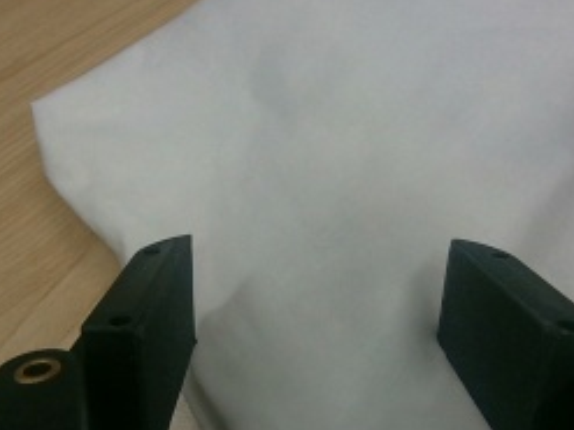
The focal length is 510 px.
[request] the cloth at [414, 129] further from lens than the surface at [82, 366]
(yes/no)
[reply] yes
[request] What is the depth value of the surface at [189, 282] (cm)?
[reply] approx. 10.7 centimeters
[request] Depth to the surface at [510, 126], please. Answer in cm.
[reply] approx. 13.7 centimeters
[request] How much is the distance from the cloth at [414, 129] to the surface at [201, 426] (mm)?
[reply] approx. 94 millimeters
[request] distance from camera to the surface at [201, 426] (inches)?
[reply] approx. 4.2 inches
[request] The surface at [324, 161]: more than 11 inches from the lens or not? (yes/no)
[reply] no
